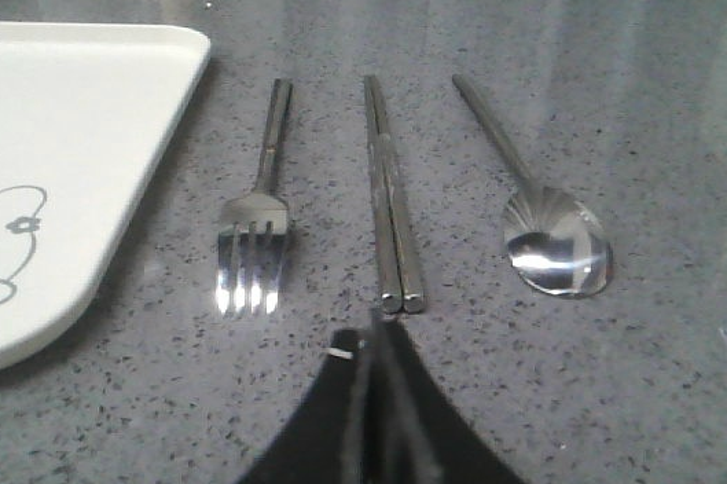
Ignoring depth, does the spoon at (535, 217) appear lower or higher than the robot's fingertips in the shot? Higher.
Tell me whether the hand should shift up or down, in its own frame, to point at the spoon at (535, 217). Down.
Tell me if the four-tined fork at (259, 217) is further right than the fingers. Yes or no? No.
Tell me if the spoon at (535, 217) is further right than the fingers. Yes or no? Yes.
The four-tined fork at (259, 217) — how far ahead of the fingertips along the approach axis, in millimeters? 117 mm.
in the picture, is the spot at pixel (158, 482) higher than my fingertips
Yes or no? No.
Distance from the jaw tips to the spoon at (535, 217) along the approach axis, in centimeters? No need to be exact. 14 cm.
